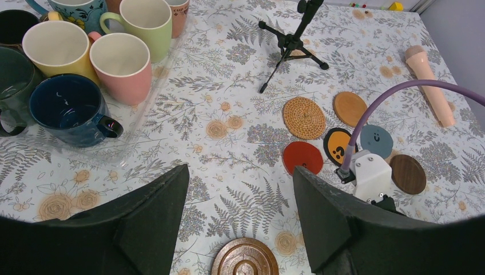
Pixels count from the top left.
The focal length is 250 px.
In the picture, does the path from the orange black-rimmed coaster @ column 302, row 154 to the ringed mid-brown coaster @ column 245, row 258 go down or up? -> Down
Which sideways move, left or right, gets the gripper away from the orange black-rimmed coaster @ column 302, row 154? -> Left
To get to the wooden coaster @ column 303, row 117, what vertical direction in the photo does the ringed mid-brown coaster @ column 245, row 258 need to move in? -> Up
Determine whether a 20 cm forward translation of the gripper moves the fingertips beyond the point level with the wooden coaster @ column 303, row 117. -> No
